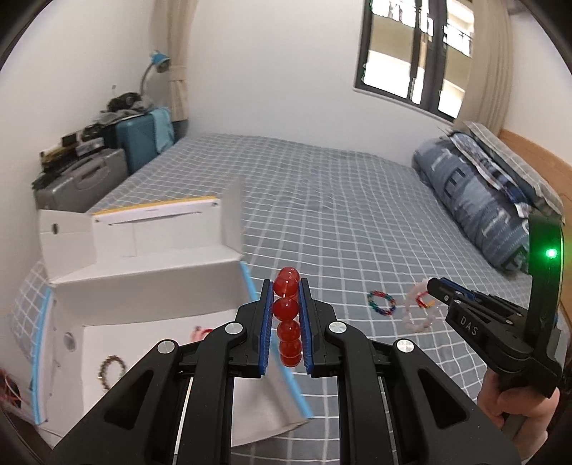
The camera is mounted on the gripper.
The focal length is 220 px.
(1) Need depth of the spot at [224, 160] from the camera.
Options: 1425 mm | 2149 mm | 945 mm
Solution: 945 mm
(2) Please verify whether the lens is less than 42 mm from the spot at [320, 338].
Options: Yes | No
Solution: No
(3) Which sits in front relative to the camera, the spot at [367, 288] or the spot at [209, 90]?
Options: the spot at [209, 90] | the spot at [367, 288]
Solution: the spot at [367, 288]
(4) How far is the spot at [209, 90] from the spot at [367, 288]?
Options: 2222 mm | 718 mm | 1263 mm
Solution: 1263 mm
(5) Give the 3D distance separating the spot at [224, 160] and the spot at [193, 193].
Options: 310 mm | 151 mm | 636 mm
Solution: 310 mm
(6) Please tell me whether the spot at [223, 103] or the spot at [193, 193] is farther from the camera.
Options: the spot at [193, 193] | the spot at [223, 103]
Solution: the spot at [223, 103]
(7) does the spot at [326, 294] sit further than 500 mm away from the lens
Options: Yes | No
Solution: No
